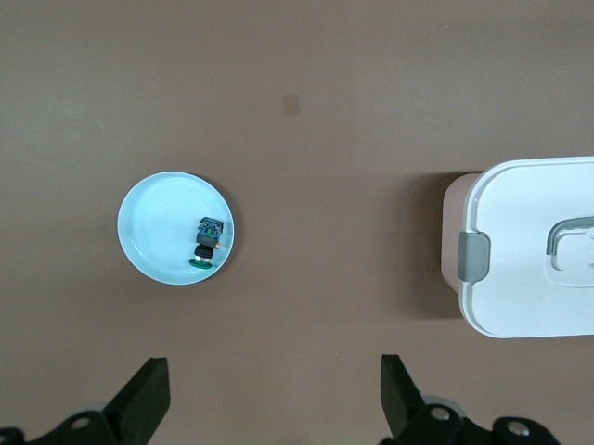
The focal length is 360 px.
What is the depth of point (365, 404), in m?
0.66
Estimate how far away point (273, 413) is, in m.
0.66
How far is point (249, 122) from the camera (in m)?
0.56
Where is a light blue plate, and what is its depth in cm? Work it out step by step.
Position in the image: (163, 208)
Endpoints: (118, 228), (233, 228)
Size in pixels = 233 − 118 = 115 px
Real size ≈ 18.3 cm
Depth = focal length × real size / size in pixels = 360 × 18.3 / 115 = 57.3 cm
